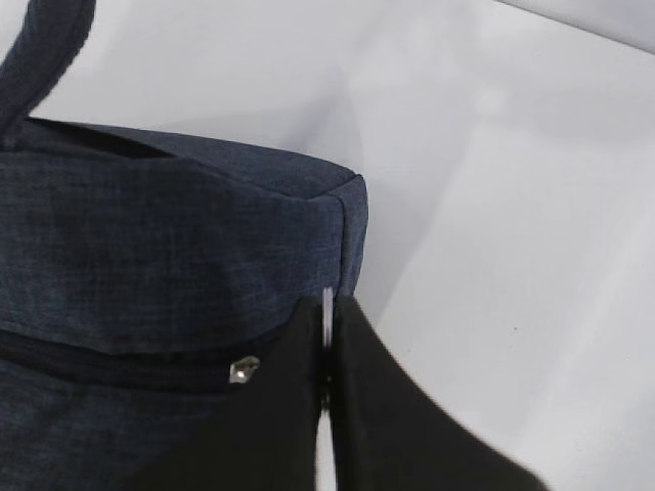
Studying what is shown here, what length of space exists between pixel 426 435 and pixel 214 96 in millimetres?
309

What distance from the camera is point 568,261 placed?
26.4cm

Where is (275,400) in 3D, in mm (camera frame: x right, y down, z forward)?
(-8, 26, 76)

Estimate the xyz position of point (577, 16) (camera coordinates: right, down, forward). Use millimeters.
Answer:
(140, -119, 286)

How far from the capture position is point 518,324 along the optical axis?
0.264 m

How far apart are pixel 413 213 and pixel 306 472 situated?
239 millimetres

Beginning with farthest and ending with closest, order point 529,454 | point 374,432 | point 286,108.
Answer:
point 286,108 > point 529,454 > point 374,432

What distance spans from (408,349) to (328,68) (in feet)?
0.589

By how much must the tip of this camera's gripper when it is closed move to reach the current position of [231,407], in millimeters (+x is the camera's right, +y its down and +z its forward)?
(-13, 1, -46)

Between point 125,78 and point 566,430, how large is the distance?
1.157ft

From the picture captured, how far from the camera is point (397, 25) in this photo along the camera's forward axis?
12.31 inches

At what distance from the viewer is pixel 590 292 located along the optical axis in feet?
0.849

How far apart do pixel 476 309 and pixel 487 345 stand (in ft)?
0.063

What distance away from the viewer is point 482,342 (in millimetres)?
267

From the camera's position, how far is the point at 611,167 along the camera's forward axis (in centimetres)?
26.7

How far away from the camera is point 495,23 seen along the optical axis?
0.976 ft

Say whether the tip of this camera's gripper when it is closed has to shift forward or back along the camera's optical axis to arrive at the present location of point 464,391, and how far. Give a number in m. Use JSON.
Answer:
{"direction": "forward", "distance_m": 0.143}

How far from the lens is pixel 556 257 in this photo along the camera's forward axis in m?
0.266

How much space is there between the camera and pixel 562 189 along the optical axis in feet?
0.890

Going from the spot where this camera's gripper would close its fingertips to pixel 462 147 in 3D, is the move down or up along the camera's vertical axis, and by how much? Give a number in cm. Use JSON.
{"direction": "up", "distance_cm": 7.1}

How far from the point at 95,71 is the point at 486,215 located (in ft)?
0.965

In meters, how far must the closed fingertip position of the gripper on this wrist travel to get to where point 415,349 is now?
0.165

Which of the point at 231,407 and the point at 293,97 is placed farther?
the point at 293,97

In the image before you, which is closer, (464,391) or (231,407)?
(231,407)

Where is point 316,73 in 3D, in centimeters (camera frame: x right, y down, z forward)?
(-0.8, -9.8, 32.1)

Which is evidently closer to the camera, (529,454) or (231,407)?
(231,407)

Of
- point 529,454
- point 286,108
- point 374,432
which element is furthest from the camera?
point 286,108
